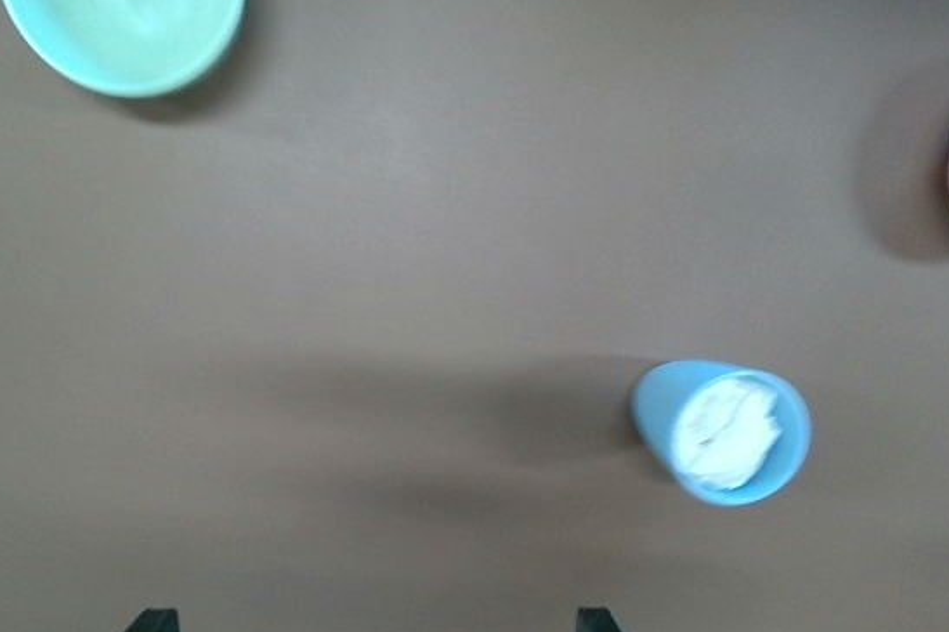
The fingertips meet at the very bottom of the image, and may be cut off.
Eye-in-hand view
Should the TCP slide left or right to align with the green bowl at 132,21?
left

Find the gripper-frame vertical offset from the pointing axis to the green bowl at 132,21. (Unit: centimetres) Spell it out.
twenty-five centimetres up

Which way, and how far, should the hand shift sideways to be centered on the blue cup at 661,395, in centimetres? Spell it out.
sixteen centimetres right

